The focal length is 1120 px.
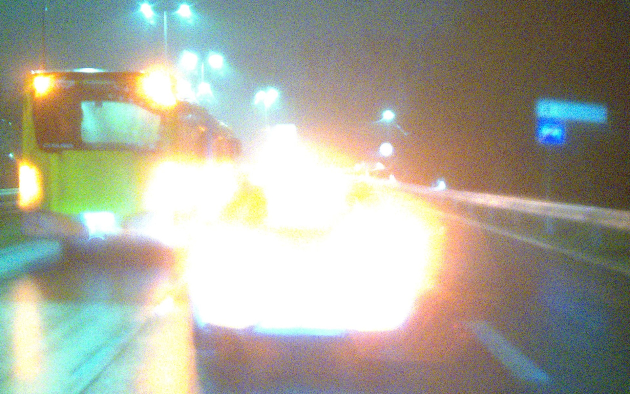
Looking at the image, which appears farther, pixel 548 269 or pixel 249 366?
pixel 548 269

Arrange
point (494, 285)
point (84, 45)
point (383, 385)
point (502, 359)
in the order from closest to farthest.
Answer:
point (383, 385) → point (502, 359) → point (494, 285) → point (84, 45)

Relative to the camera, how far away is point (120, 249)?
1803 centimetres

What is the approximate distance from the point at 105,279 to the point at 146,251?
804mm

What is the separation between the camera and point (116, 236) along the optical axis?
58.8 feet

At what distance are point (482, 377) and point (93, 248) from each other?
10555 mm

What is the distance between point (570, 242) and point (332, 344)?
16.3 metres

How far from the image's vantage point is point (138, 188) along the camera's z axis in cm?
1795

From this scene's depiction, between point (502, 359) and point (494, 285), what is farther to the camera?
point (494, 285)

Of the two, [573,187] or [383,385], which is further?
[573,187]

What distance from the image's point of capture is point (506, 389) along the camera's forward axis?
26.5ft

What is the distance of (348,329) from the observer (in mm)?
8110

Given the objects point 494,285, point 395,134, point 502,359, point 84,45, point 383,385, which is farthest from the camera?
point 395,134

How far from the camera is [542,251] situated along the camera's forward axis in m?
27.9

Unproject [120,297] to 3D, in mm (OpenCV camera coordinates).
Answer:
(-3067, 1660, 17975)

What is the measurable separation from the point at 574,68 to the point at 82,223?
14.4m

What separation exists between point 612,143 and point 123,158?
46.9 feet

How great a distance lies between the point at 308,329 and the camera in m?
8.15

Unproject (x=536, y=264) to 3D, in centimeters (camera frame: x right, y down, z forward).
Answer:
(554, 176, 2788)

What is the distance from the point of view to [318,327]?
8194 mm

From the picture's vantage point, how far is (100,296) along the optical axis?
17948 millimetres

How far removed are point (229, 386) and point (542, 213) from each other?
2057 cm

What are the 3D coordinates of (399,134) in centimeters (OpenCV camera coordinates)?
(581, -392, 7542)
